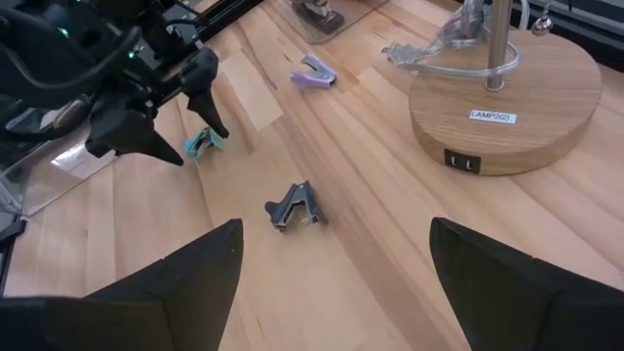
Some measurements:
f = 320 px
Straight-line distance, the grey staple remover at pixel <291, 207> to point <615, 147>: 26.3 cm.
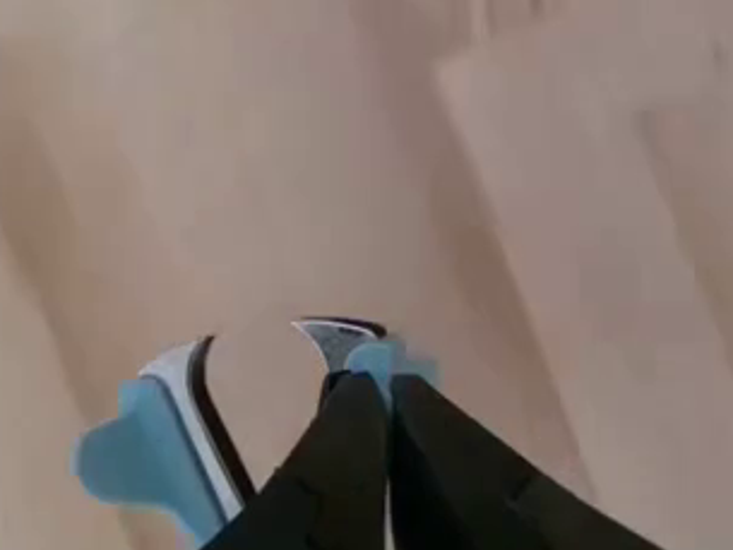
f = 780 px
Straight-line distance, point <662, 455> to point <75, 178>: 19.1 cm.
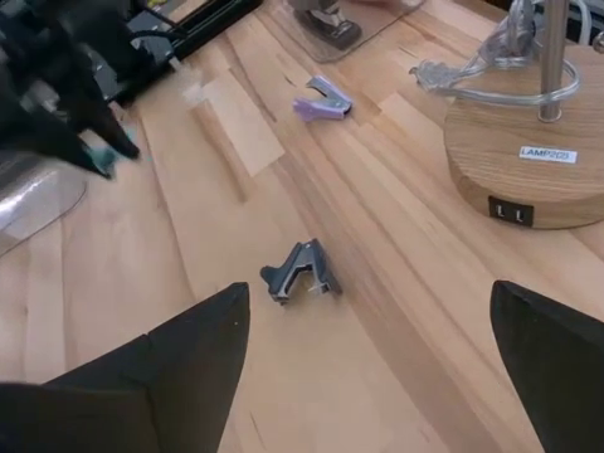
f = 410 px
Straight-line distance, the grey staple remover at pixel <298, 267> to point <230, 108>: 26.3 cm.
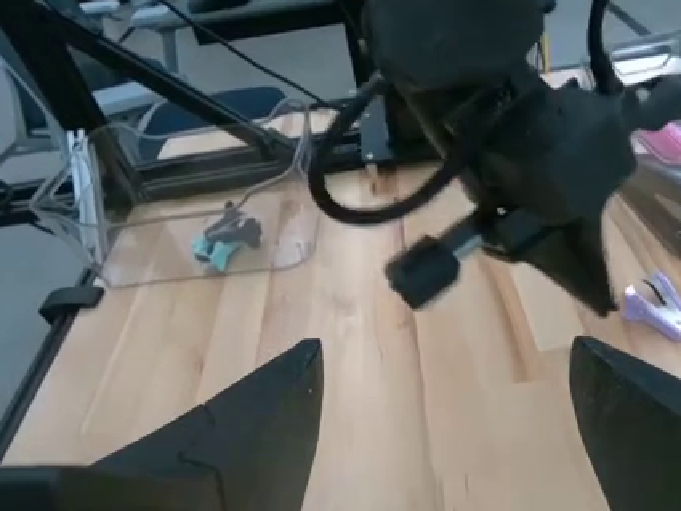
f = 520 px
Straight-line distance, the teal remover at pixel <231, 234> to the small purple remover at pixel <660, 306>: 40.9 cm.
